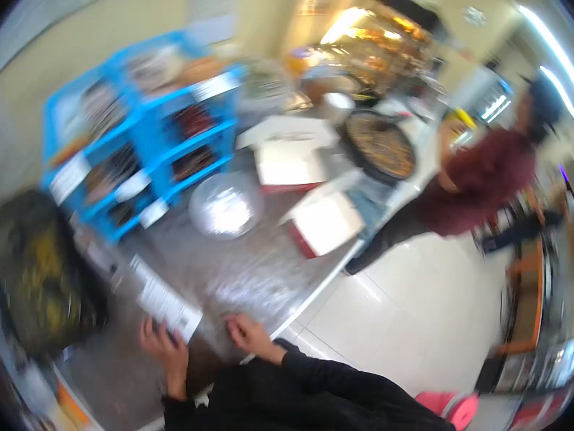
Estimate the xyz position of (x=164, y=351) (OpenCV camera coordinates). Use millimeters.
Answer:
(-259, 290, 352)

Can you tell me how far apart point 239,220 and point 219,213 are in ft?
0.175

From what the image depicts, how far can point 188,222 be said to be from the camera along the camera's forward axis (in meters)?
0.529

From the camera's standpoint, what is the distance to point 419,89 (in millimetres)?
1223

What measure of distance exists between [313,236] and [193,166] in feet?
1.218

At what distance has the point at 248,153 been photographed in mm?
619

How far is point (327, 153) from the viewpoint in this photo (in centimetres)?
69.1

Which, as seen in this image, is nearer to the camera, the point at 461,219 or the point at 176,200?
the point at 176,200

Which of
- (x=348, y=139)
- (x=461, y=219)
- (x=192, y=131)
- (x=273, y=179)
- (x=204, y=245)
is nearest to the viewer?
(x=192, y=131)

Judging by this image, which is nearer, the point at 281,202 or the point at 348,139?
the point at 281,202

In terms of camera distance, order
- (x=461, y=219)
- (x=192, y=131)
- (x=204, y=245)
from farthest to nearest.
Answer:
(x=461, y=219) → (x=204, y=245) → (x=192, y=131)

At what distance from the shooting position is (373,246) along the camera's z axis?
1.208m

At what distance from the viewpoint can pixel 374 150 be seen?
78.4 cm

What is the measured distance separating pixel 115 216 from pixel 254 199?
1.267ft

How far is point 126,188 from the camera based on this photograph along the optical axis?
0.348m

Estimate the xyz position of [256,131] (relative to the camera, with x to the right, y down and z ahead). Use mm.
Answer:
(-83, -233, 579)

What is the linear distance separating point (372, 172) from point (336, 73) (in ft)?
1.405

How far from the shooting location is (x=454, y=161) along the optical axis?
59.2 centimetres

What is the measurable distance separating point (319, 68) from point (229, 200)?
615mm

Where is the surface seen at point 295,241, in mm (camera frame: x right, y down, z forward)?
(24, 70, 603)

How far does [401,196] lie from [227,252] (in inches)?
27.55

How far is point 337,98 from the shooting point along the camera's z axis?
721mm

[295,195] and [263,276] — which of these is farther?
[295,195]
